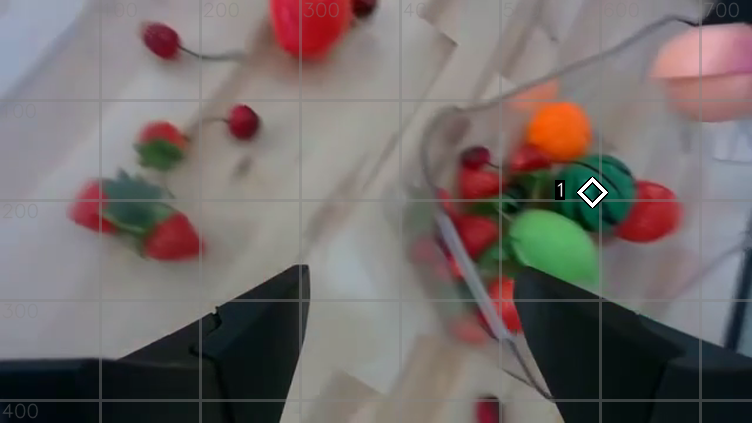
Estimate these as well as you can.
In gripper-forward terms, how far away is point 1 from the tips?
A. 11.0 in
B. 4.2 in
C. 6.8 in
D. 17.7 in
C
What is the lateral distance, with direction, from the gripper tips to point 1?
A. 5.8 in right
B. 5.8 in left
A
